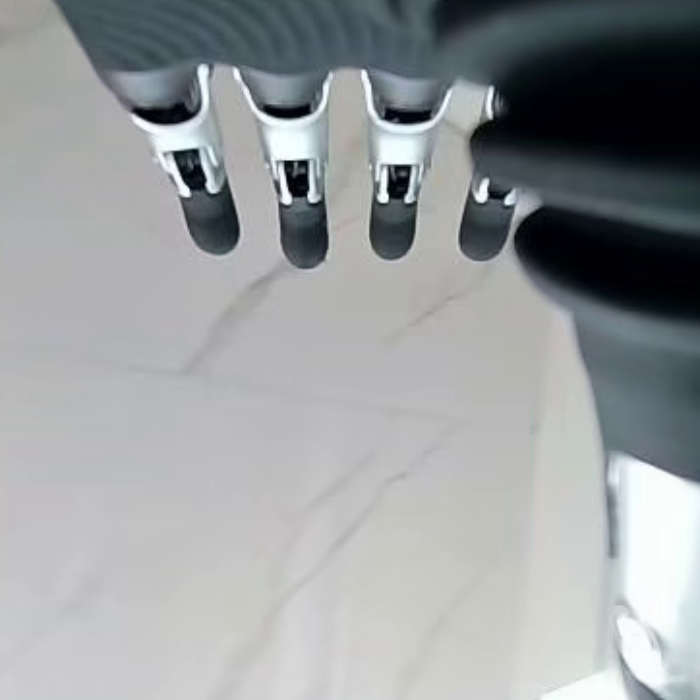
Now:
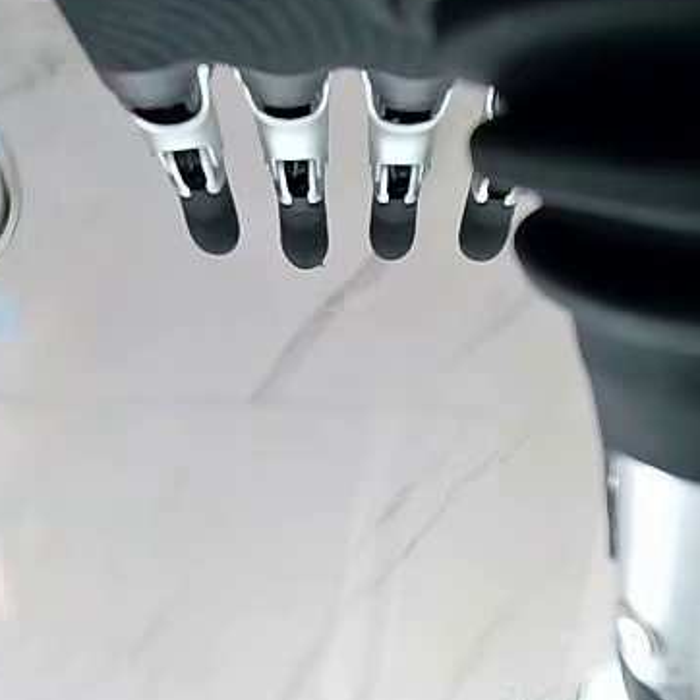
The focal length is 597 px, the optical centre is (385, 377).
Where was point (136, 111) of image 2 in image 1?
on the gripper
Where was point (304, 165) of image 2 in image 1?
on the gripper
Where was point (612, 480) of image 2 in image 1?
on the gripper
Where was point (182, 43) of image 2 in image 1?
on the gripper
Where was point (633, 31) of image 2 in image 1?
on the gripper
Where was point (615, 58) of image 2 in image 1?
on the gripper
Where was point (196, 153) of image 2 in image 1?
on the gripper
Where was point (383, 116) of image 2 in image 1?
on the gripper
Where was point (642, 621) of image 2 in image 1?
on the gripper
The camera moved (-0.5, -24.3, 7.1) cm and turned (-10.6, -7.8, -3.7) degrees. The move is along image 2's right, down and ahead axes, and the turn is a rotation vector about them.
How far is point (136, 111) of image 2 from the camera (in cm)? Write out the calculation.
Same point in image 1: it moves with the camera, so can't triangulate
Depth ~ 9.8 cm
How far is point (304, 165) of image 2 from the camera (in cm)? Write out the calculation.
Same point in image 1: it moves with the camera, so can't triangulate
Depth ~ 14.9 cm
